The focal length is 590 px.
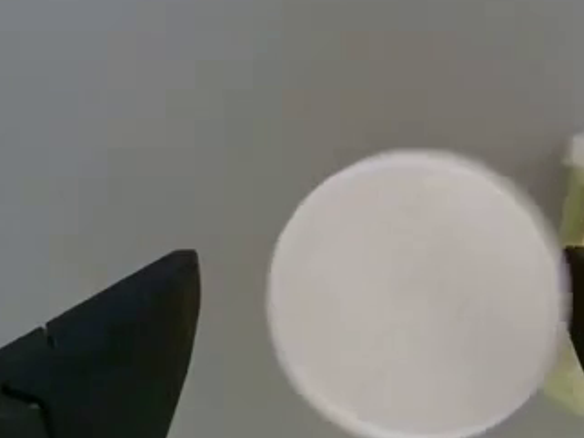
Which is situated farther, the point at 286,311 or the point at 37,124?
the point at 37,124

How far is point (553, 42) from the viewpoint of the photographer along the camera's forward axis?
0.456ft

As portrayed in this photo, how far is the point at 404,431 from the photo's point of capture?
0.088 m

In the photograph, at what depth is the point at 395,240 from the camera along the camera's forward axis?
84 mm

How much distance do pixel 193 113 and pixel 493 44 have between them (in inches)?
3.11

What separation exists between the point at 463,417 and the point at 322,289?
2.8 centimetres

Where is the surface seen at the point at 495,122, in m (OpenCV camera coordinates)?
(0.051, -0.024, 0.144)

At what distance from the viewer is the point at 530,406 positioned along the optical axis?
0.152 meters

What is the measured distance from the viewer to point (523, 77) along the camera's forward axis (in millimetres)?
141

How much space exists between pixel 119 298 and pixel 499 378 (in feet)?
0.181

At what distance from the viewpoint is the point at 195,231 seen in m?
0.160

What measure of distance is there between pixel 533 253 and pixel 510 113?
7.2cm

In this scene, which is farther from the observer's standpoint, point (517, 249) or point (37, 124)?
point (37, 124)

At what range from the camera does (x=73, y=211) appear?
0.165 m

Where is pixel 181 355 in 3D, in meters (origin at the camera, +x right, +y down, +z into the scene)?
(-0.017, 0.022, 0.097)

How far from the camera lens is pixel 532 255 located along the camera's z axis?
0.268 feet

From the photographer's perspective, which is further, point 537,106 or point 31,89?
point 31,89

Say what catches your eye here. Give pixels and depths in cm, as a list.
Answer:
- white cap (417,318): 8.5 cm
